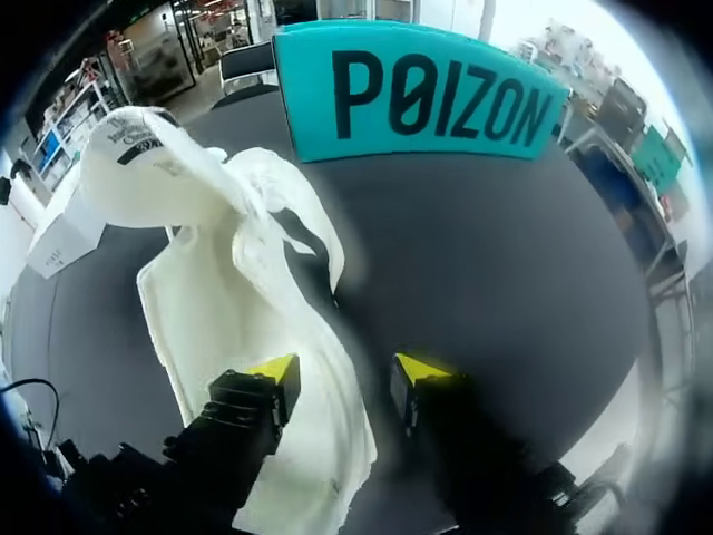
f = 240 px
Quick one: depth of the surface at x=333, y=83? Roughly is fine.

7 inches.

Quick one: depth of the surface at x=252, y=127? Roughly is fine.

12 inches.

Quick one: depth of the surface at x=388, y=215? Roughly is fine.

9 inches.

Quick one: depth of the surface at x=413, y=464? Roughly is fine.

5 inches.

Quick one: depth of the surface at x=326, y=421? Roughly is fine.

5 inches.

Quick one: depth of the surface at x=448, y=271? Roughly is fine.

8 inches.

